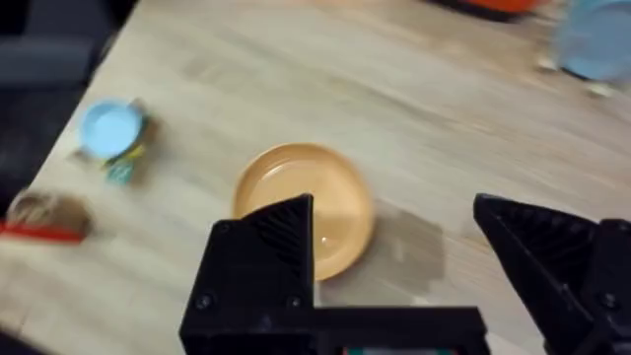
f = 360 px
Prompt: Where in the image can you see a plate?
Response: [295, 182]

